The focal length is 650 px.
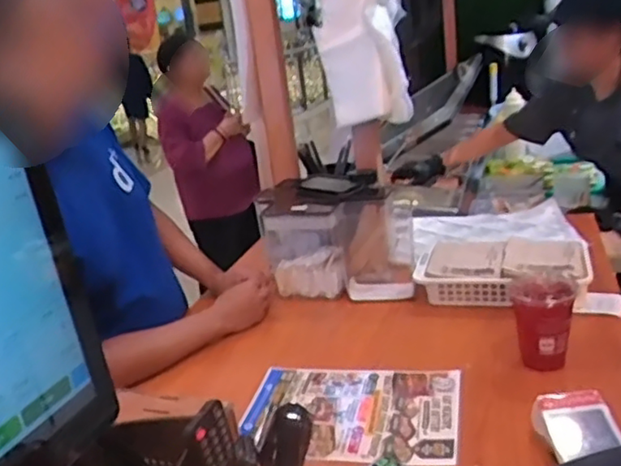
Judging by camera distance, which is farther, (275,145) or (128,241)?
(275,145)

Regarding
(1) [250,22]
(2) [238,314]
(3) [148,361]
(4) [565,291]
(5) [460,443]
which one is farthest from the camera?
(1) [250,22]

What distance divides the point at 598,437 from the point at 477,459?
5.44 inches

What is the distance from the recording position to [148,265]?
113.1 cm

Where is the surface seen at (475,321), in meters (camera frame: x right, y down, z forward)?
(0.274, 0.148, 1.075)

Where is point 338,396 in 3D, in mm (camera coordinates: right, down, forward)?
(39, 231, 911)

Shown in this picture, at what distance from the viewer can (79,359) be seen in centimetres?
43.4

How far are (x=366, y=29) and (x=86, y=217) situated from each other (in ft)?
2.06

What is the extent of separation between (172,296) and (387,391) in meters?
0.45

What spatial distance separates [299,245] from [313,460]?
0.55 m

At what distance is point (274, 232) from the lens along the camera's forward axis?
1244 mm

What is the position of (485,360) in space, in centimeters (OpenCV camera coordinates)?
(25.8, 18.7, 95.0)

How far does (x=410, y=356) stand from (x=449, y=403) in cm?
16.2

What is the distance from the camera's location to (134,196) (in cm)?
114.9

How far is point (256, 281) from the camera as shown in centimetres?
119.3

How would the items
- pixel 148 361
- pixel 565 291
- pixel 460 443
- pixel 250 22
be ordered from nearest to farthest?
1. pixel 460 443
2. pixel 565 291
3. pixel 148 361
4. pixel 250 22

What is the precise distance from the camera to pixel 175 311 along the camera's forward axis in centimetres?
114.5

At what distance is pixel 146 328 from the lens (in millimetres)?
1051

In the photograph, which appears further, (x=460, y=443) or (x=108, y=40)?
(x=108, y=40)

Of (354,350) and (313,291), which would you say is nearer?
(354,350)

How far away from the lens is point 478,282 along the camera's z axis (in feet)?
3.61

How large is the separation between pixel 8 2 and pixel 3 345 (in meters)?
0.69

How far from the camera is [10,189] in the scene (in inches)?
15.40
